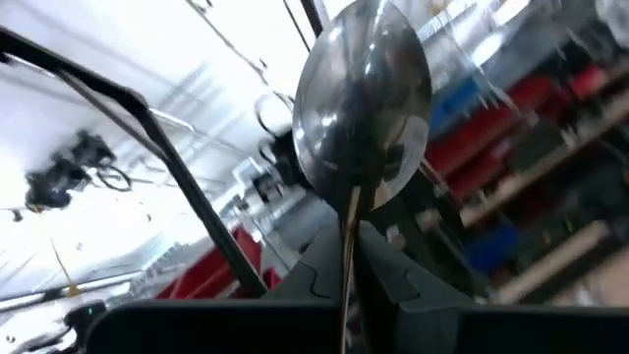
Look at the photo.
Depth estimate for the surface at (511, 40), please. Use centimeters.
About 323.3 centimeters.
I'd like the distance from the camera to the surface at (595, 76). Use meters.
About 2.690 meters.
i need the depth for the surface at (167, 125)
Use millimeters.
About 2491 millimeters.
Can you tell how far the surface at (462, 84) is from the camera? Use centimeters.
About 352.2 centimeters.
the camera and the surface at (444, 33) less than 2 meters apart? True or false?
False.
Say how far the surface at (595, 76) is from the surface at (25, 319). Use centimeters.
About 537.6 centimeters.
